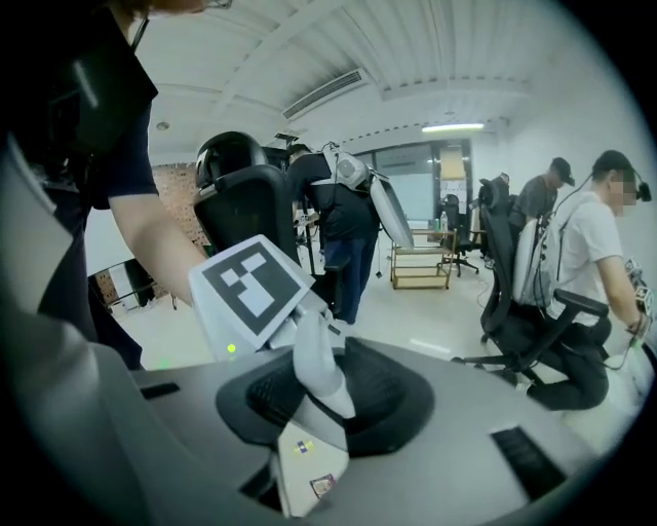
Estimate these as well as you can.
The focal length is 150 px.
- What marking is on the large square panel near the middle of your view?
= It has a blocky marker pattern of white squares on a dark square with a white border.
- how much further is the wooden rack at (417, 261) than point (272, 313) from the cam
Use feet. A rough figure will do.
= 7
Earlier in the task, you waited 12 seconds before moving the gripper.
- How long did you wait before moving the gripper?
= You waited 12 seconds before moving the gripper.
- From where this photo was taken, how far away is point (278, 157), in feet? A rough figure will do.
= 5
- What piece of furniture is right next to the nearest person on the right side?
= A black office chair
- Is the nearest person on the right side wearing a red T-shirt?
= No, that person's T-shirt is white.
